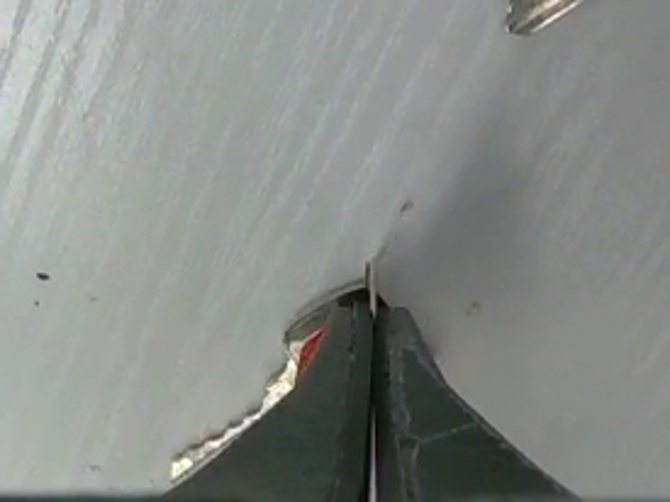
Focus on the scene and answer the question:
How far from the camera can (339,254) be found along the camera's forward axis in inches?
6.08

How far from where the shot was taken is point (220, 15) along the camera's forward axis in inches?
5.62

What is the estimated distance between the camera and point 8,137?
15.0cm

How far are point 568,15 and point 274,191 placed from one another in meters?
0.053

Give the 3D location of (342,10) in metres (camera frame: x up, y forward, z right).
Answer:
(0.036, 0.142, 0.001)

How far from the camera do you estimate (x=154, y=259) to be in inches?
6.12

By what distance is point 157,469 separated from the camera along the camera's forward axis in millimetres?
168

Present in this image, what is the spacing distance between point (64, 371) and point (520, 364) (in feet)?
0.250

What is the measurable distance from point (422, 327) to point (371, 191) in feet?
0.081

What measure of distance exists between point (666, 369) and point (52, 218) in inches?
4.10

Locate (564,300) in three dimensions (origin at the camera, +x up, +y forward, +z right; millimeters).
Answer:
(-8, 156, 38)

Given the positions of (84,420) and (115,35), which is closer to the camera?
(115,35)

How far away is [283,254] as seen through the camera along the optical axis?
155mm

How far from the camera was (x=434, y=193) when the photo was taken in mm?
150

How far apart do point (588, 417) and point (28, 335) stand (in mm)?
95

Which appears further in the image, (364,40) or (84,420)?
(84,420)

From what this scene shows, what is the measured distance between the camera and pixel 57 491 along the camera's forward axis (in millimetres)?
170

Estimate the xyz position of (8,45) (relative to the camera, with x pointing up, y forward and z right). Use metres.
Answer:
(0.031, 0.145, -0.049)

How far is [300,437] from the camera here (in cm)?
9.3

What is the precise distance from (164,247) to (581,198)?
2.65 inches
